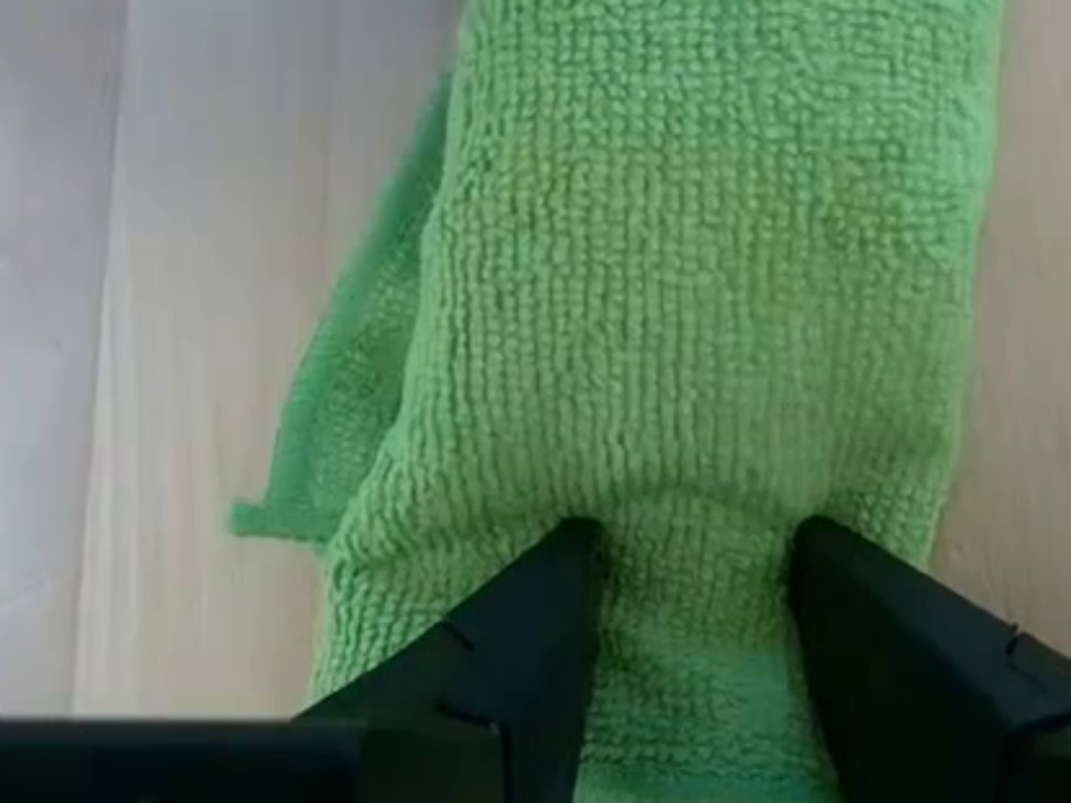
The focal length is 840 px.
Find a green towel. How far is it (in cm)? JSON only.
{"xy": [641, 339], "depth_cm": 9.4}
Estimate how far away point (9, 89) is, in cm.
13.4
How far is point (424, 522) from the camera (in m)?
0.098
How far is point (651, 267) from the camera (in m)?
0.094
